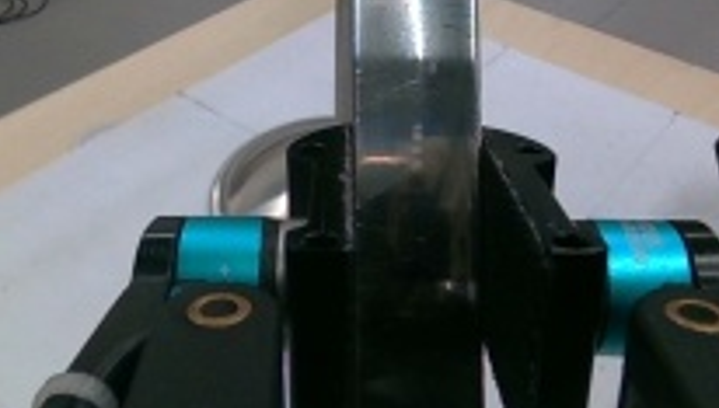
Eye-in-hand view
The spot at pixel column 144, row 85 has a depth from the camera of 51 cm.
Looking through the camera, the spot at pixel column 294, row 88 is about 49 cm away.
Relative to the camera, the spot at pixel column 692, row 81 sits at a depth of 55 cm.
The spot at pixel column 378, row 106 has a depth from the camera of 9 cm.
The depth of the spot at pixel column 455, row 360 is 8 cm.
